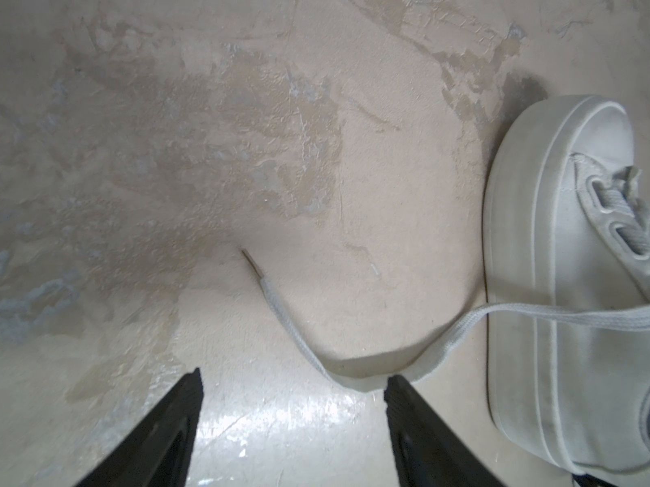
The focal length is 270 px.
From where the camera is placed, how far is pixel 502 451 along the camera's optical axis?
0.243 meters

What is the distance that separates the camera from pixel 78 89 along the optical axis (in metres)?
0.106

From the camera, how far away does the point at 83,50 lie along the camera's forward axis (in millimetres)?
106

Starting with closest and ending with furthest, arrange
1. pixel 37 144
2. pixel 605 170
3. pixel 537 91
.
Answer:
pixel 37 144 → pixel 605 170 → pixel 537 91

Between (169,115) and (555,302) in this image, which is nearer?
(169,115)

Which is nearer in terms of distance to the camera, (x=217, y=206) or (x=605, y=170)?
(x=217, y=206)

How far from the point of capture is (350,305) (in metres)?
0.173

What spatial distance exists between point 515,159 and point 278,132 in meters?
0.175

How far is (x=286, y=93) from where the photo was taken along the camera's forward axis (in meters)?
0.151

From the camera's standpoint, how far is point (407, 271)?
19.3 cm

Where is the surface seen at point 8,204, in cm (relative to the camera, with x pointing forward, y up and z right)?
(9.6, 1.5, -13.0)

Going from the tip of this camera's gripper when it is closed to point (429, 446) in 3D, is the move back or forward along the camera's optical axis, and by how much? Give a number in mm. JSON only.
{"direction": "back", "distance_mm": 24}

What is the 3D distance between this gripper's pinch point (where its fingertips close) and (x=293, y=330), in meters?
0.060

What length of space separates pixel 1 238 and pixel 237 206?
0.097 metres

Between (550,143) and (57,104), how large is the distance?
0.933ft

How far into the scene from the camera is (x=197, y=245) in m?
0.131

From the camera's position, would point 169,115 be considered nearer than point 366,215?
Yes

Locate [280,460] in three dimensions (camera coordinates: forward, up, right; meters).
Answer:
(0.154, -0.114, -0.026)

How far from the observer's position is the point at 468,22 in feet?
0.712

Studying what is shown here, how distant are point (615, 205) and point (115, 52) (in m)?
0.294

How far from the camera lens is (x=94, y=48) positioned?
0.355ft

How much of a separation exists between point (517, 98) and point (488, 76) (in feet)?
0.121

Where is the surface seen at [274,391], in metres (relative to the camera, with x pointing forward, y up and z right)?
(0.151, -0.077, -0.029)

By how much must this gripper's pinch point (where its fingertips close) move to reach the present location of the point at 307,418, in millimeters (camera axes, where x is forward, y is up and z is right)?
(67, -47, 1)

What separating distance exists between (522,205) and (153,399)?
0.248m

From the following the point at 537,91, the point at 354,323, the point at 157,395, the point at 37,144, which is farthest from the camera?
the point at 537,91

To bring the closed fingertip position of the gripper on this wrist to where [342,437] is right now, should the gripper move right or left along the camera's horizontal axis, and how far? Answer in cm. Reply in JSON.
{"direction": "right", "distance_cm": 2.2}
